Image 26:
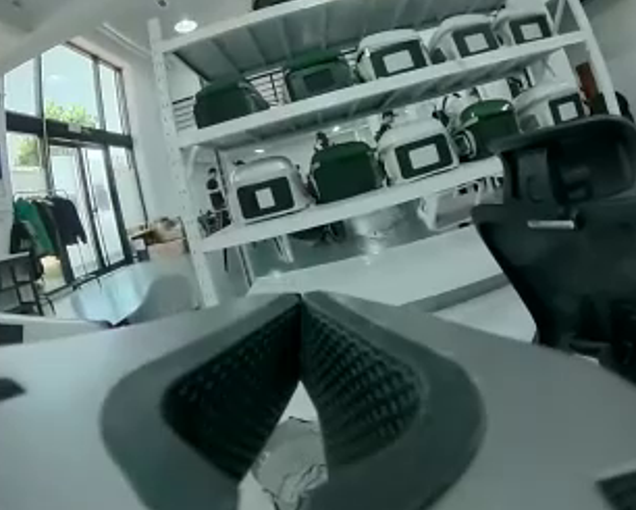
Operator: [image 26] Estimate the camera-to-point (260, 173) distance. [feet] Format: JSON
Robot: {"value_ft": 4.3}
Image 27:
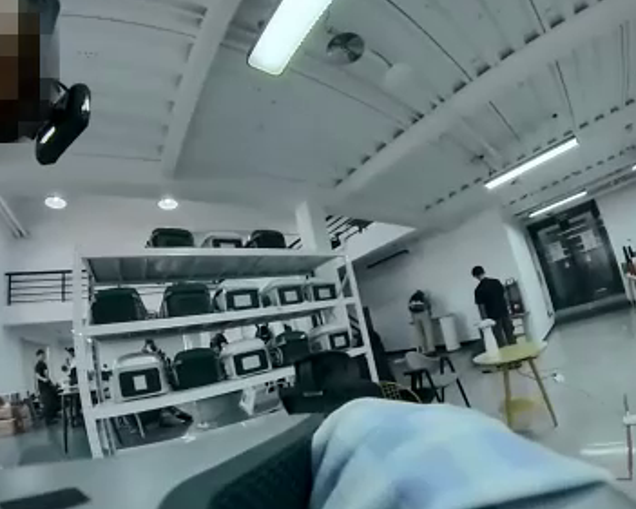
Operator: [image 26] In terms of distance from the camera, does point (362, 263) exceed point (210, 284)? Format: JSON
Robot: {"value": true}
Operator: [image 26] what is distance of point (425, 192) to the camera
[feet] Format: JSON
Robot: {"value_ft": 3.9}
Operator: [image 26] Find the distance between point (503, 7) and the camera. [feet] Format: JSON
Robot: {"value_ft": 4.5}
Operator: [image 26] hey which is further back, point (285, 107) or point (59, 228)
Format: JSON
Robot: {"value": "point (59, 228)"}
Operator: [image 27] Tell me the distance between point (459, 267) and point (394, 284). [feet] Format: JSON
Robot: {"value_ft": 4.8}
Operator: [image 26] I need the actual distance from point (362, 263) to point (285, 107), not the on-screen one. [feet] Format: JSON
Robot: {"value_ft": 3.2}
